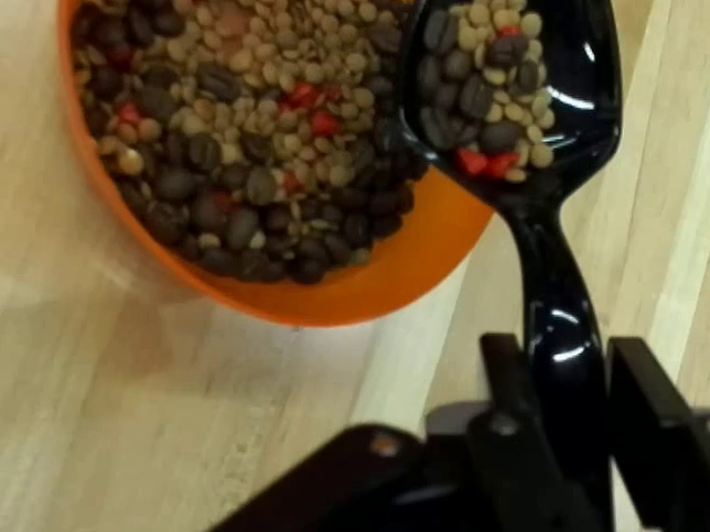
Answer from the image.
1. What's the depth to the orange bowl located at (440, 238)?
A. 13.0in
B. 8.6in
B
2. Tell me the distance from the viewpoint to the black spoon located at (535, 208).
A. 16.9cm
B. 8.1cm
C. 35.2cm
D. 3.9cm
A
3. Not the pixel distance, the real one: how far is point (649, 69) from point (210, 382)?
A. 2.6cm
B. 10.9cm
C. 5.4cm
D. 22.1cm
D
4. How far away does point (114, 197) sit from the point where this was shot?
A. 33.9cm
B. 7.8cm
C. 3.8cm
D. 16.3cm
D
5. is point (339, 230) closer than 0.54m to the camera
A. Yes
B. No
A
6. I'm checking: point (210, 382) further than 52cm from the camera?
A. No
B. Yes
A
